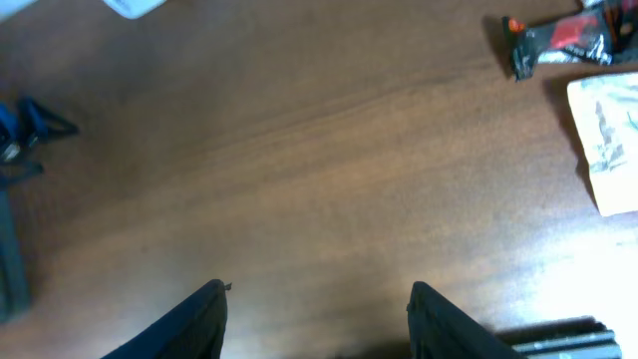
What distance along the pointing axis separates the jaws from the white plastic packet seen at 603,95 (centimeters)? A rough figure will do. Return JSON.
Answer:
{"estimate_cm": 29}
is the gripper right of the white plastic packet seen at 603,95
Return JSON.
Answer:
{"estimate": false}
